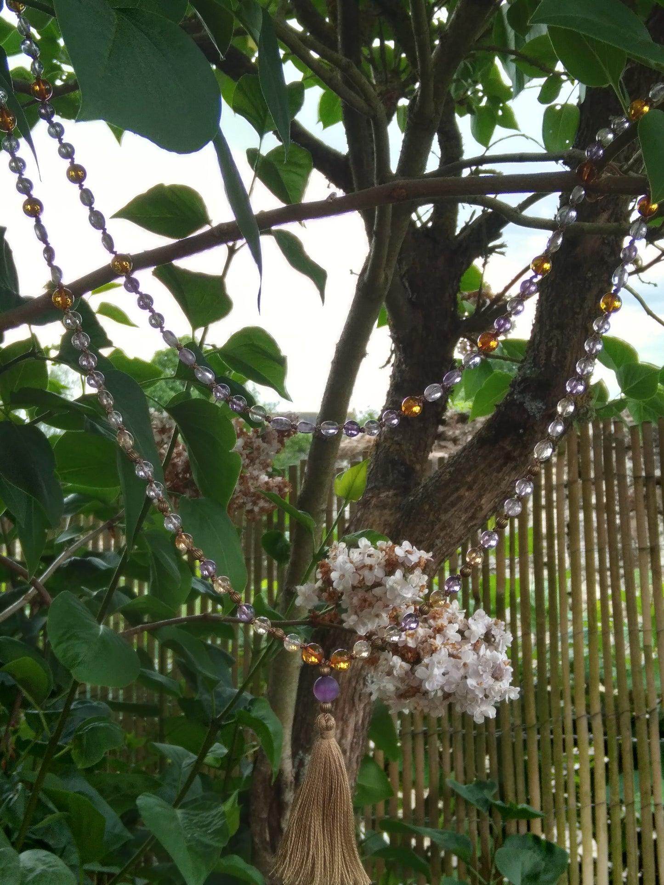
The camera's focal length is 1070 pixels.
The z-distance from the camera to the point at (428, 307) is 86.4 cm.
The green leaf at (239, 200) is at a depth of 43.8 cm.
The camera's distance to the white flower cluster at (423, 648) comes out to 59.5 cm.
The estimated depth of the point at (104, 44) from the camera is 35.1 cm.
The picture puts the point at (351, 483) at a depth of 67.2 cm.
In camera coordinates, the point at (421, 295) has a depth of 86.6 cm.
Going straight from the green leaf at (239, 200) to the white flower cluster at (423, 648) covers 28.0 cm.
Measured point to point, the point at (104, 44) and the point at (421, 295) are 53.6 cm apart.
